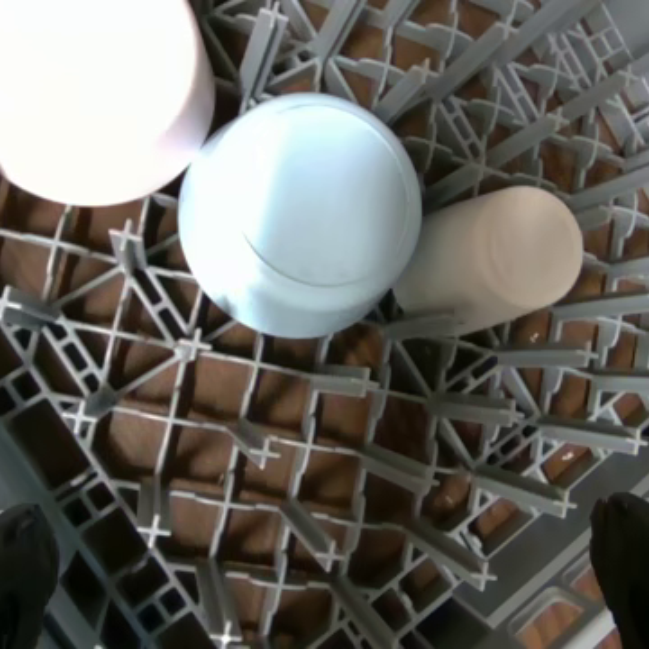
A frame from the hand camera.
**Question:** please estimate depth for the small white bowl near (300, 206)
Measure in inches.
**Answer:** The estimated depth of the small white bowl near (300, 206) from the camera is 9.9 inches.

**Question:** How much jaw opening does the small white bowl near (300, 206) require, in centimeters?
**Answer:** In reality, the small white bowl near (300, 206) is 11.2 centimeters wide.

